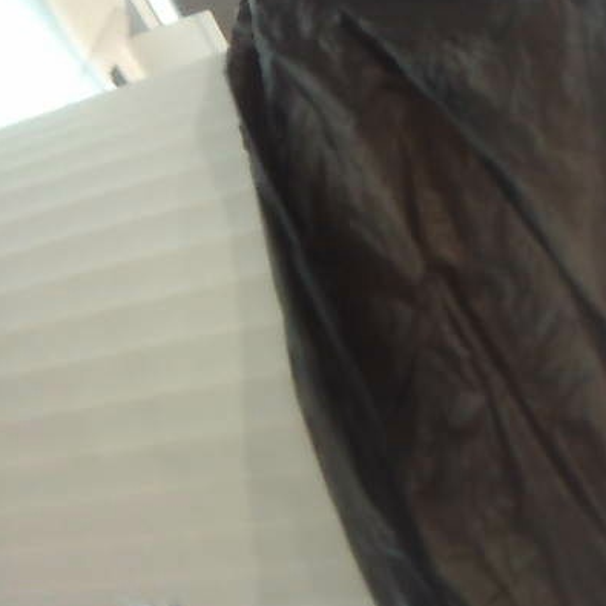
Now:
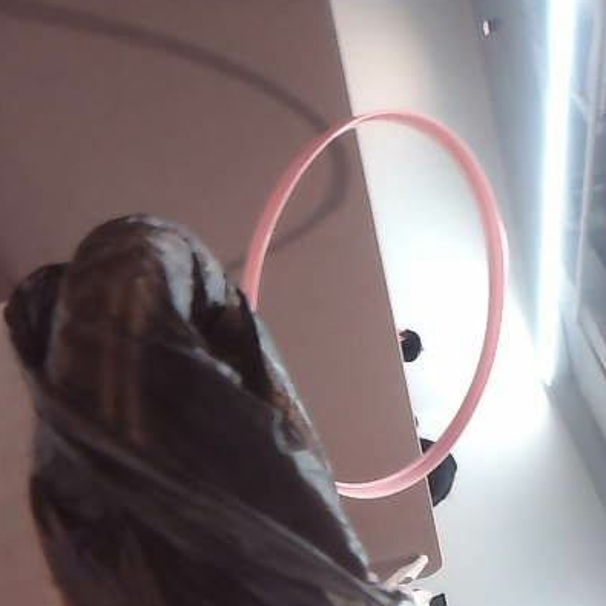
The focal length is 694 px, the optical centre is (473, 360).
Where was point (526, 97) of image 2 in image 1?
out of view
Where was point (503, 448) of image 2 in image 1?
out of view
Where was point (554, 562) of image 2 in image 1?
out of view
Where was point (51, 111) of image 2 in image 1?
out of view
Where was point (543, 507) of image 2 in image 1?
out of view
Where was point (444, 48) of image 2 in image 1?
out of view
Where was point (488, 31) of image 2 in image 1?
out of view
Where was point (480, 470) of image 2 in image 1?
out of view
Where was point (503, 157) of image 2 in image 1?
out of view
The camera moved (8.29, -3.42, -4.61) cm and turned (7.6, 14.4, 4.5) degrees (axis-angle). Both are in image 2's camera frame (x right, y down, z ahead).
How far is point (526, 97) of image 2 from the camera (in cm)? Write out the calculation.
Match in image 1: out of view, so can't triangulate
Estimated depth ≈ 569.9 cm
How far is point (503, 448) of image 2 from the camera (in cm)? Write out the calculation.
Match in image 1: out of view, so can't triangulate
Estimated depth ≈ 569.1 cm
